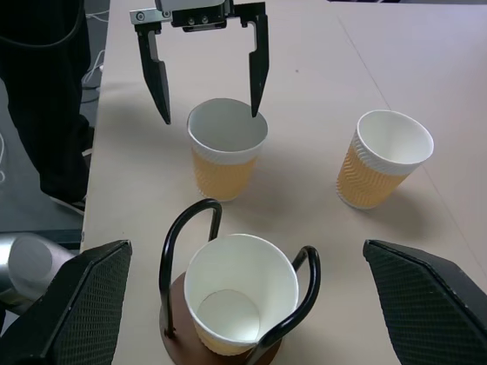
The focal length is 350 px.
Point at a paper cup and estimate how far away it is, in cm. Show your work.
Location: (392, 143)
Endpoints: (355, 134), (400, 181)
Size in pixels = √((400 − 355)² + (181 − 134)²) = 65 px
Actual size ≈ 6.4 cm
Depth = focal length × actual size / size in pixels = 350 × 6.4 / 65 = 34.5 cm
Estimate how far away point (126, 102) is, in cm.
43.8
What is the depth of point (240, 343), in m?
0.205
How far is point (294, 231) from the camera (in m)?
0.355
